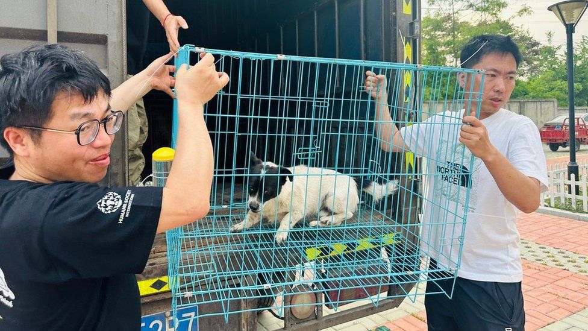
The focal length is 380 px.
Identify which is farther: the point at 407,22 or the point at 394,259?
the point at 407,22

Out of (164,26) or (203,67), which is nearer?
(203,67)

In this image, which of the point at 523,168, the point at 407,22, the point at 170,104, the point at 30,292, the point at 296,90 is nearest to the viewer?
the point at 30,292

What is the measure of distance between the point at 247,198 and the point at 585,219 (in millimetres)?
8320

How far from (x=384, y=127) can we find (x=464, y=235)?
85 centimetres

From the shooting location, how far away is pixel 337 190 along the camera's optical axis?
136 inches

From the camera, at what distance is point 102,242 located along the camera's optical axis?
1.12 metres

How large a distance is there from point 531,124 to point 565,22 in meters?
8.22

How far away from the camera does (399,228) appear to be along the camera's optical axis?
272 centimetres

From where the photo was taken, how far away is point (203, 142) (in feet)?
4.10

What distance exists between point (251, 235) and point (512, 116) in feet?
6.17

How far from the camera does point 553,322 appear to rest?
4.12m

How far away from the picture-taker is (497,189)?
202 centimetres

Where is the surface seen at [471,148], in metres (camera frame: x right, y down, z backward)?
(0.80, -0.08, -1.71)

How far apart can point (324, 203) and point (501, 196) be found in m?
1.83

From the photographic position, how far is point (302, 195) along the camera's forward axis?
344cm

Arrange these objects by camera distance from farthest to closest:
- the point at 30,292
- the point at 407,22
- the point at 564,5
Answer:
the point at 564,5, the point at 407,22, the point at 30,292

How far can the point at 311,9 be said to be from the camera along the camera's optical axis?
429cm

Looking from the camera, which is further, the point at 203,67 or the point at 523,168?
the point at 523,168

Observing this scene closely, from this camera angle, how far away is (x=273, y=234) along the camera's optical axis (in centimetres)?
293

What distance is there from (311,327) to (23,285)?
180 cm

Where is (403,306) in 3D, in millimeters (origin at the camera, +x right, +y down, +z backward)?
(1295, 1670, -4508)

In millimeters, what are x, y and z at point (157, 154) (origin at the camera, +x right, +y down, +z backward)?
(-531, -45, -1481)
